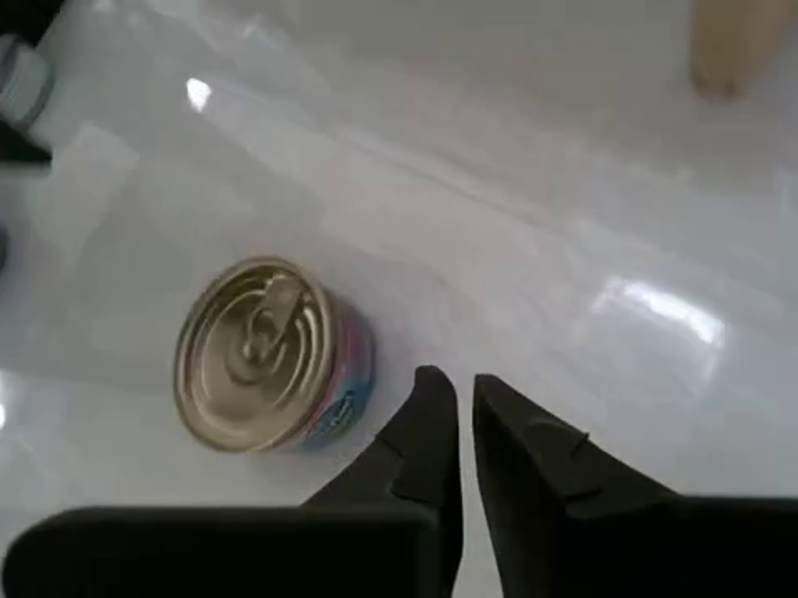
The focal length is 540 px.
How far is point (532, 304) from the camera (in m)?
0.223
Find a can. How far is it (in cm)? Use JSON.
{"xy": [275, 372], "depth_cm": 22.0}
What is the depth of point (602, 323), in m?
0.208
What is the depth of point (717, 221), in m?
0.200
